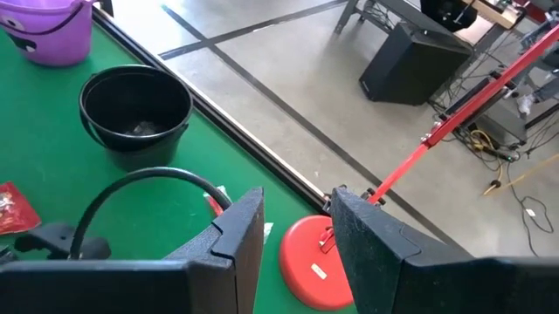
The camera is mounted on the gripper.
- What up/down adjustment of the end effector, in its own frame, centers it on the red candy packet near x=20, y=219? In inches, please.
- down: 5.9 inches
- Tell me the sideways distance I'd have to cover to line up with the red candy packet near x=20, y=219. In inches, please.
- left: 13.5 inches
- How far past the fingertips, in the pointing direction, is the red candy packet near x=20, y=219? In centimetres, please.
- 21.4 centimetres
